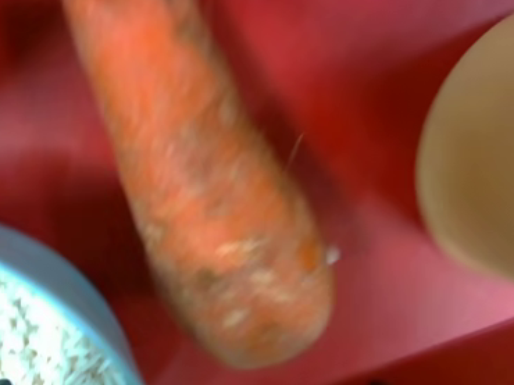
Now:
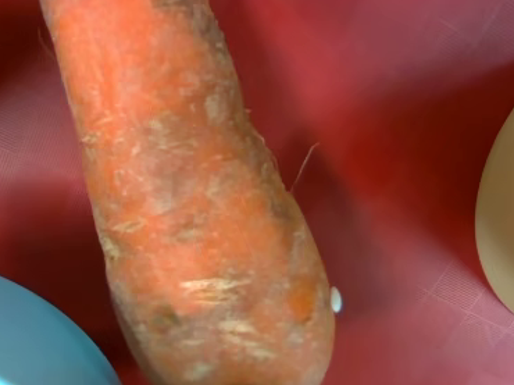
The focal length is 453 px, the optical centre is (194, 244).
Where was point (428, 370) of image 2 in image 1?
[386, 311]
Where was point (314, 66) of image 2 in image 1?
[279, 46]
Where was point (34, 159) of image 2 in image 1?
[42, 128]
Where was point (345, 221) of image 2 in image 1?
[309, 180]
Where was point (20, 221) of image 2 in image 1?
[30, 183]
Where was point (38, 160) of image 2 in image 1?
[46, 129]
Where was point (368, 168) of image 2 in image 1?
[327, 134]
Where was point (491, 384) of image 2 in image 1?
[440, 323]
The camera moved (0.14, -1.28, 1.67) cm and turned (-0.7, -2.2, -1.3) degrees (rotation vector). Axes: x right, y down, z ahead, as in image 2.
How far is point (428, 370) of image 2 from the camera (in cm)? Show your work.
Match in image 1: (386, 311)
Lens distortion: small
With the camera's turn undone = (386, 311) rotated by (0.7, 2.2, 1.3) degrees = (405, 311)
Parallax in y = 311 - 370 = -59 px
Pixels from centre = 311 - 244 = 67 px
Depth = (focal length * move down - pixels from centre * move ahead) / parallax = (453 * (-1.28) - 67 * 1.67) / (-59) = (-579.84 - 111.89) / (-59) = -691.73 / (-59) = 11.7 cm
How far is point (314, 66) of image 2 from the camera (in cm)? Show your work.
Match in image 1: (279, 46)
Lens distortion: small
With the camera's turn undone = (279, 46) rotated by (0.7, 2.2, 1.3) degrees = (302, 40)
Parallax in y = 40 - 66 = -26 px
Pixels from centre = 40 - 244 = -204 px
Depth = (focal length * move down - pixels from centre * move ahead) / parallax = (453 * (-1.28) - (-204) * 1.67) / (-26) = (-579.84 - (-340.68)) / (-26) = -239.16 / (-26) = 9.2 cm
